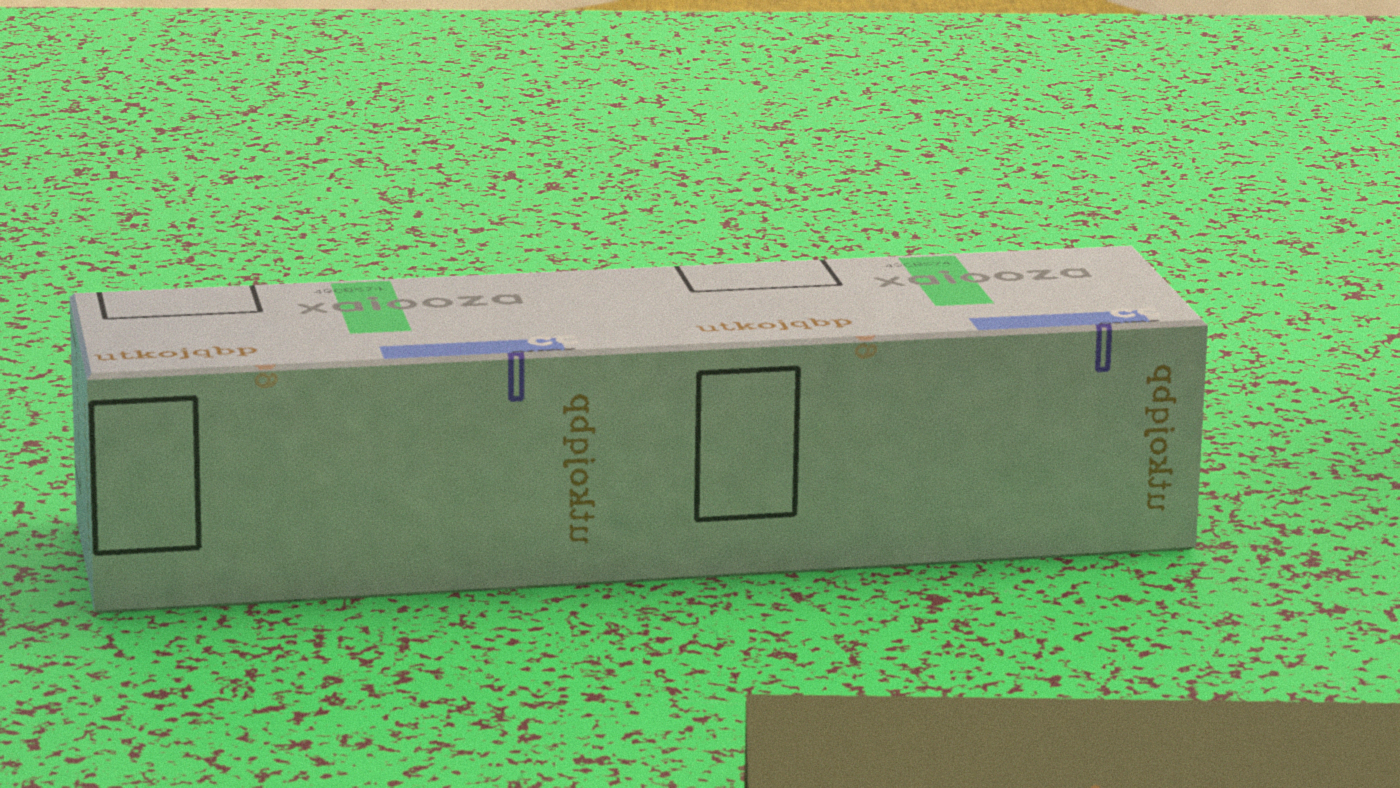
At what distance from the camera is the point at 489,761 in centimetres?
64.9

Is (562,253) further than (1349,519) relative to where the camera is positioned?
Yes

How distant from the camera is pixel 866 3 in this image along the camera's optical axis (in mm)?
4859

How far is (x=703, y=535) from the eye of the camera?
715 millimetres

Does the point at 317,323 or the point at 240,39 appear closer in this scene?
the point at 317,323

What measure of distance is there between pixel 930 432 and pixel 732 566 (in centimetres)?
3.8

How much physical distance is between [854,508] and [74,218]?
23.9cm

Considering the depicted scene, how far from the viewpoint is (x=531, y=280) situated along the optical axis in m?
0.734

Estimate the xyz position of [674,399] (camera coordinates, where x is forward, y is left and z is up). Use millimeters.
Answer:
(706, 4, -1)

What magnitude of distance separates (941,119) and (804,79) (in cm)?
4.3

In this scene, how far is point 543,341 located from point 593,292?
0.086ft

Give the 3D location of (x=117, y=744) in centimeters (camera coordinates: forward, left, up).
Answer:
(65.3, 8.4, -5.1)

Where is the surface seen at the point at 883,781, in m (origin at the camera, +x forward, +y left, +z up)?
(0.605, -0.025, -0.052)

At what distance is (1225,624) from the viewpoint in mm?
703

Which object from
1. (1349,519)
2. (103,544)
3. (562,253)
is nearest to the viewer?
(103,544)

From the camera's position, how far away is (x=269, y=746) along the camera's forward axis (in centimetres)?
65.3

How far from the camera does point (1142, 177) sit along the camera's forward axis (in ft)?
3.071

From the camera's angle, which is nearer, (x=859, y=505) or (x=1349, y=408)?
(x=859, y=505)

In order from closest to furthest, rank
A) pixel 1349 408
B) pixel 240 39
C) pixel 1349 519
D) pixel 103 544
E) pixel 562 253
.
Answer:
1. pixel 103 544
2. pixel 1349 519
3. pixel 1349 408
4. pixel 562 253
5. pixel 240 39

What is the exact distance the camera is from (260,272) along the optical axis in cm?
86.6

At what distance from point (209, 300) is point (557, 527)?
0.222 feet

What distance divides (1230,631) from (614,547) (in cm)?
9.7

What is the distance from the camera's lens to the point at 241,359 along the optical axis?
69.4 cm
